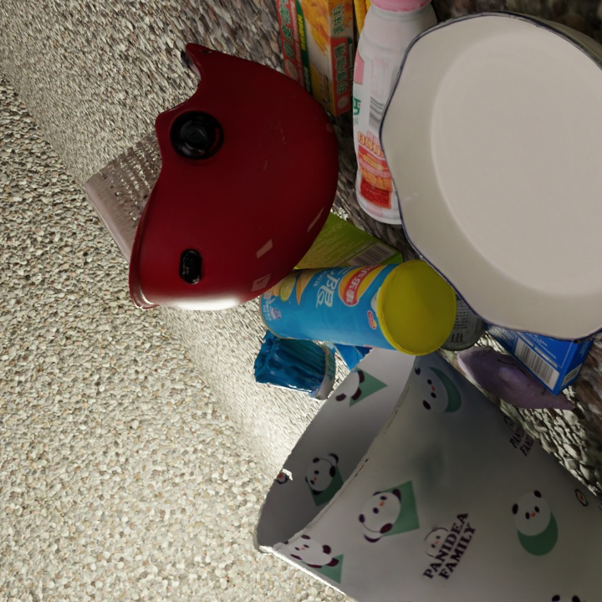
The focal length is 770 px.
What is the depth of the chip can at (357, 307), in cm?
65.3
